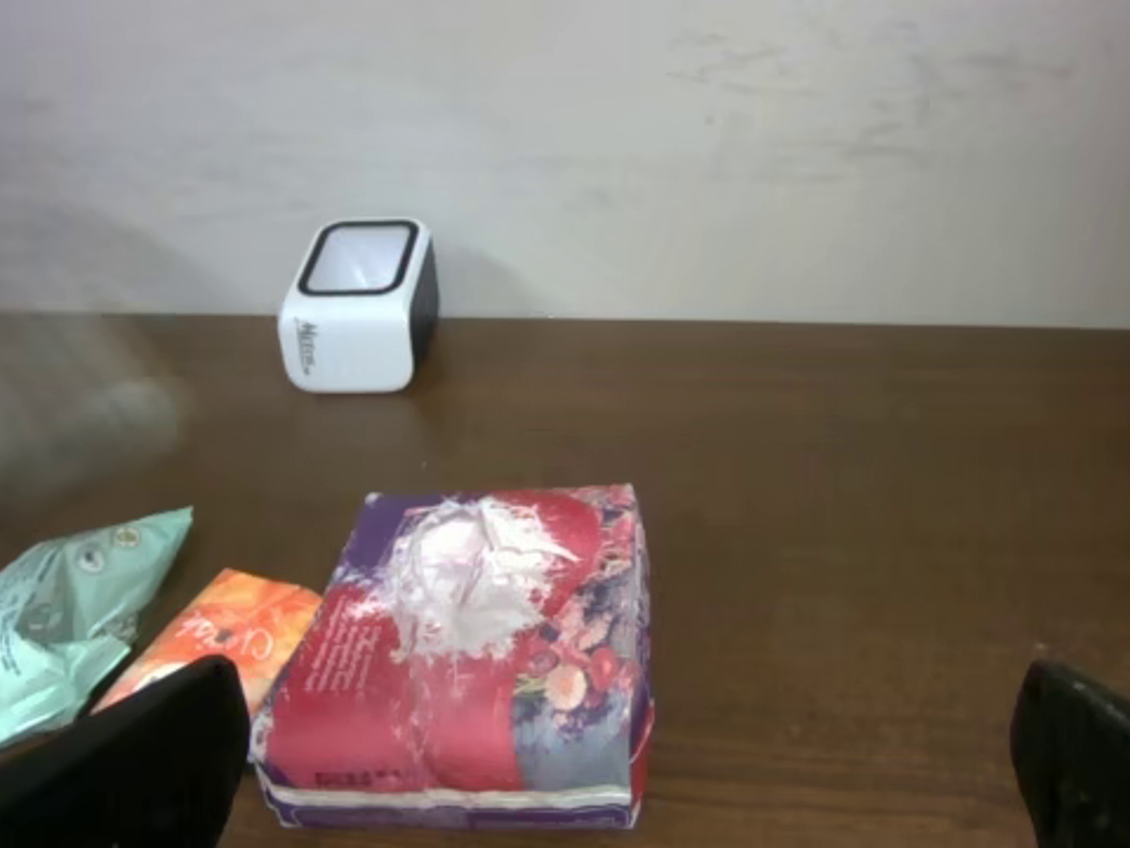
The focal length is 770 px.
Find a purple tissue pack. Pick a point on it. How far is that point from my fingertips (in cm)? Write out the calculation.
Where the fingertips would meet: pixel (620, 701), depth ≈ 9.5 cm
Purple tissue pack: pixel (474, 648), depth ≈ 24.4 cm
Ahead = object depth − fingertip depth = 24.4 − 9.5 = 14.9 cm
Right of the fingertips ≈ -4.7 cm
Down from the fingertips ≈ 3.8 cm
Distance = √(ahead² + right² + down²) = √(14.9² + (-4.7)² + 3.8²) = 16.1 cm
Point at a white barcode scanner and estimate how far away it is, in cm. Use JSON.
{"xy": [359, 300], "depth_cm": 51.5}
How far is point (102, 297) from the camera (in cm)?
68.1
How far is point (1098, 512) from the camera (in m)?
0.395
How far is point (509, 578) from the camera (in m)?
0.272
